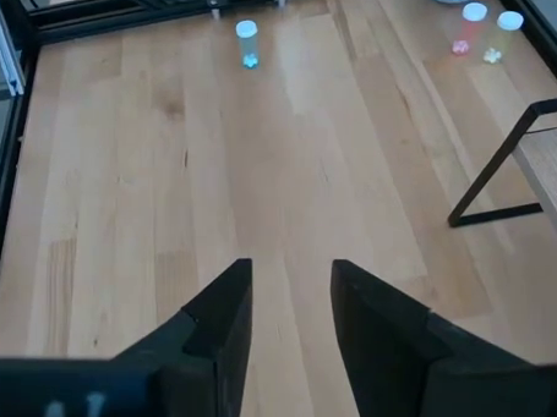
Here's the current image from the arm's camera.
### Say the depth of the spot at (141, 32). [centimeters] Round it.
Roughly 62 cm from the viewpoint.

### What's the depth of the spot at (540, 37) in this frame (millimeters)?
The depth is 534 mm.

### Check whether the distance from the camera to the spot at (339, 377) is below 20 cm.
no

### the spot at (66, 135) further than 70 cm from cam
no

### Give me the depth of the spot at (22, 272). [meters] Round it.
I'd estimate 0.43 m.

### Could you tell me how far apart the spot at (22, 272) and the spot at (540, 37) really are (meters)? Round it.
Around 0.71 m.

